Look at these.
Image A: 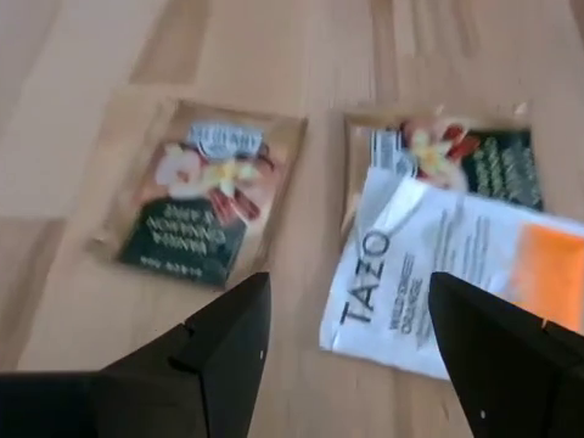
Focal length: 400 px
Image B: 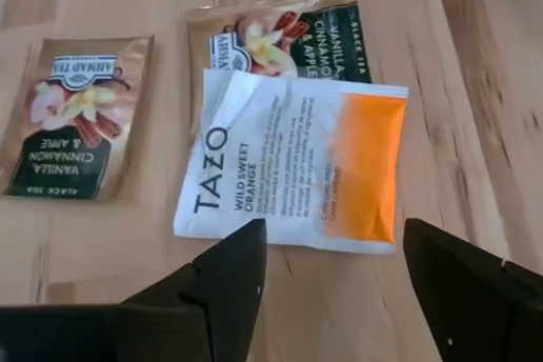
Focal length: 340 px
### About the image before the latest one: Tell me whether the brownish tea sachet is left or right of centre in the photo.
left

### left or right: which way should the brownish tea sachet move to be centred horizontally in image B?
right

